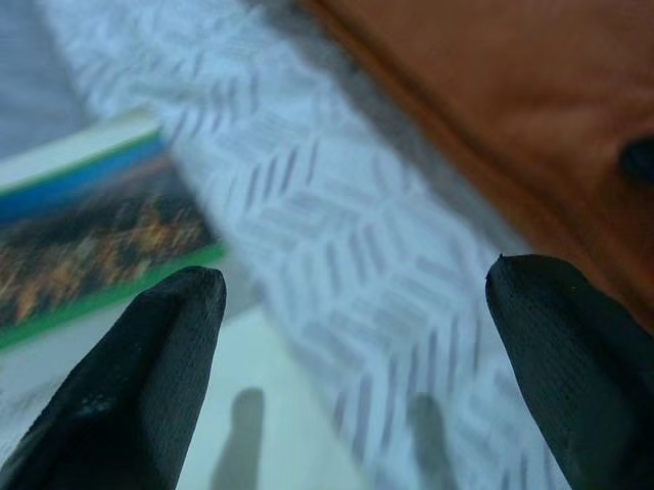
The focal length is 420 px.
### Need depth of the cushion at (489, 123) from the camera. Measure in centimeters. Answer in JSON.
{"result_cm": 19.8}

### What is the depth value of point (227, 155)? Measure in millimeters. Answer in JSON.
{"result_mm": 260}

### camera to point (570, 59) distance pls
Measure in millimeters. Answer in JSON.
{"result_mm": 184}

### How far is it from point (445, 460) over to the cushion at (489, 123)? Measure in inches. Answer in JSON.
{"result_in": 6.3}

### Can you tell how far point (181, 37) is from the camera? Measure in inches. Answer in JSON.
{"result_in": 12.5}

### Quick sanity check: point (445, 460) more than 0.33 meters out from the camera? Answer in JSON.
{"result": false}

